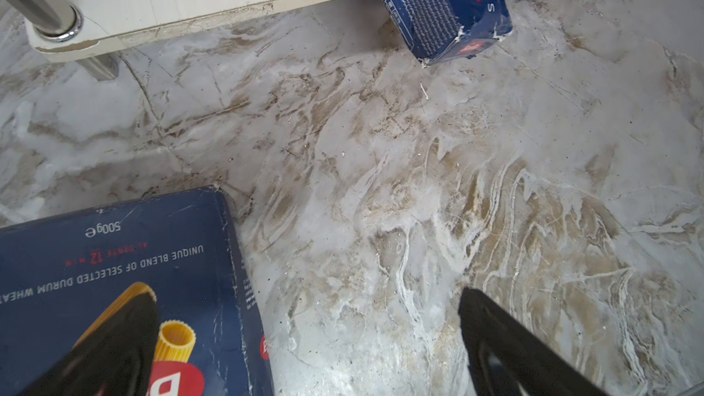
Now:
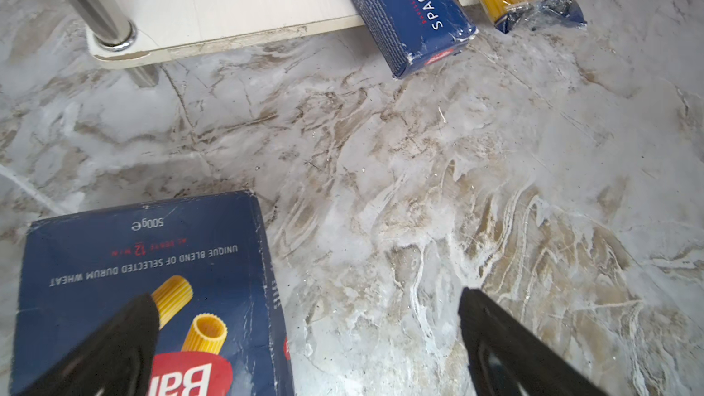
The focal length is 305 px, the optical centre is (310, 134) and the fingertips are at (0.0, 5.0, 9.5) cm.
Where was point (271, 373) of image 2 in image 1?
[245, 377]
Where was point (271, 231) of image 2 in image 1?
[248, 225]
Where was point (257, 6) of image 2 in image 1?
out of view
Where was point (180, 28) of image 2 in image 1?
[132, 13]
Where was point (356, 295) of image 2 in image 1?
[340, 284]
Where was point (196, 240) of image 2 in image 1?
[157, 243]
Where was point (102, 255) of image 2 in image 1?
[54, 266]
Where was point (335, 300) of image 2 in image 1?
[318, 291]
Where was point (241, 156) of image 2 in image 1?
[212, 148]
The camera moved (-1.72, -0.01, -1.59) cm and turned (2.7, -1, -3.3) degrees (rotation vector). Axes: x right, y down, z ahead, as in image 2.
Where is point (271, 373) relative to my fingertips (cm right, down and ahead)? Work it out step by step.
Same point in image 1: (245, 377)
Lens distortion: small
Without the rotation = (245, 377) rotated by (-2.7, 1, 3.3) degrees = (233, 396)
Parallax in x = 233 - 271 = -38 px
Pixels from centre = 233 - 310 = -77 px
Depth = (focal length · move right - pixels from centre · move ahead) / parallax = (305 · (-1.72) - (-77) · (-1.59)) / (-38) = (-524.6 - 122.43) / (-38) = -647.03 / (-38) = 17.0 cm
Right of the camera ≈ -2.2 cm
Down from the camera ≈ 12.5 cm
From the fingertips = (right, down, depth) - fingertips = (-2.2, 12.5, 17.0) - (0.0, 5.0, 9.5) = (-2.2, 7.5, 7.5) cm
Would the fingertips close on that exact spot? no
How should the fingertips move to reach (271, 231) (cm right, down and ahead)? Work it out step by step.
Same point in image 1: (248, 225)
Lens distortion: small
Without the rotation = (248, 225) rotated by (-2.7, 1, 3.3) degrees = (247, 237)
Parallax in x = 247 - 271 = -24 px
Pixels from centre = 247 - 310 = -63 px
Depth = (focal length · move right - pixels from centre · move ahead) / parallax = (305 · (-1.72) - (-63) · (-1.59)) / (-24) = (-524.6 - 100.17) / (-24) = -624.77 / (-24) = 26.0 cm
Right of the camera ≈ -3.3 cm
Down from the camera ≈ 7.8 cm
From the fingertips = (right, down, depth) - fingertips = (-3.3, 7.8, 26.0) - (0.0, 5.0, 9.5) = (-3.3, 2.8, 16.5) cm
Would the fingertips close on that exact spot? no
